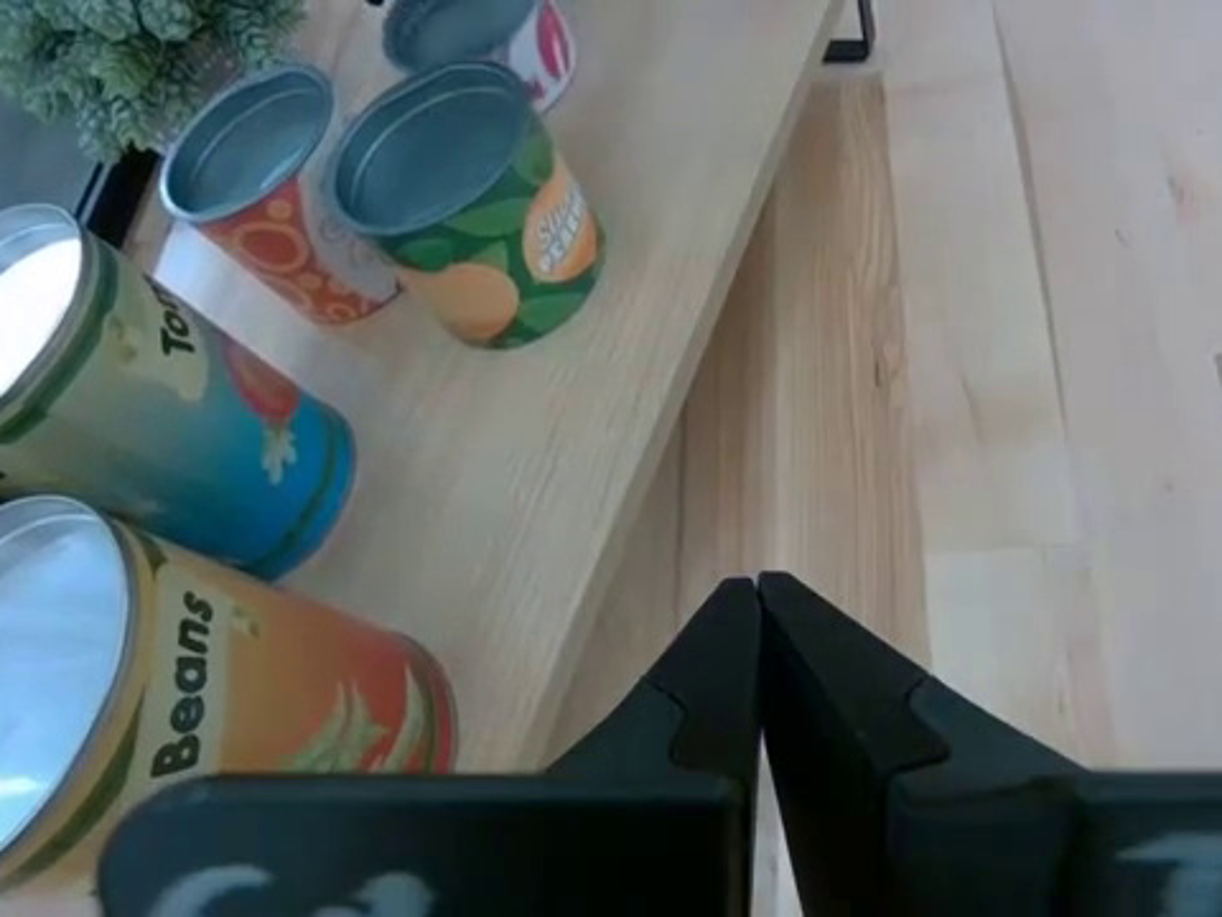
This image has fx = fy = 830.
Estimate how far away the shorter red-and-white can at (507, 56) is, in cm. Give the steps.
True size ≈ 6.8 cm
Edge pixels: (390, 56), (576, 56)
Size in the image = 576 − 390 = 186 px
Depth = focal length × true size / size in the image = 830 × 6.8 / 186 = 30.3 cm
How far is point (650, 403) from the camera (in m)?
0.24
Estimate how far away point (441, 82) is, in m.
0.24
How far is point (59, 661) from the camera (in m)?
0.13
